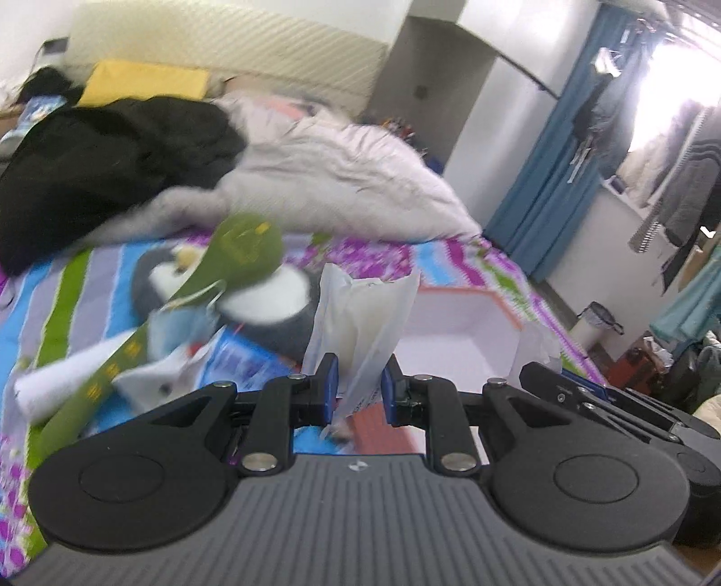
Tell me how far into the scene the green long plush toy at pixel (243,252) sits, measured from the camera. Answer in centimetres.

Estimated at 40 centimetres.

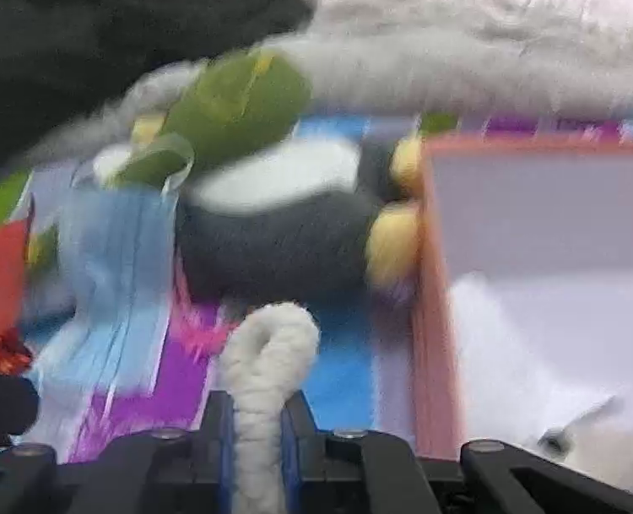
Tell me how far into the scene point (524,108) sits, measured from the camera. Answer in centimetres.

Estimated at 68 centimetres.

